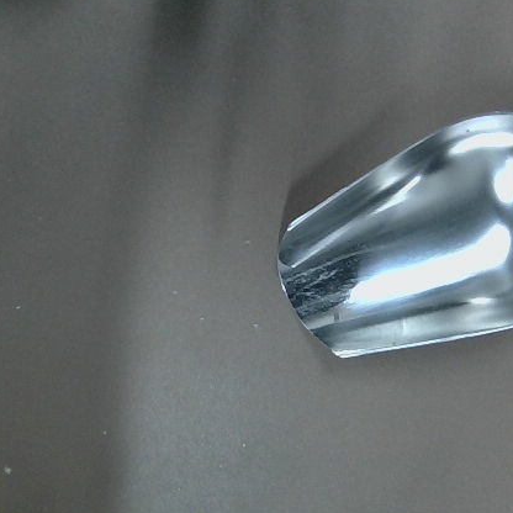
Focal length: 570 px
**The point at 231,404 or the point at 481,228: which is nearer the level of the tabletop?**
It's the point at 231,404.

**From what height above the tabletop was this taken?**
The camera is at 28 centimeters.

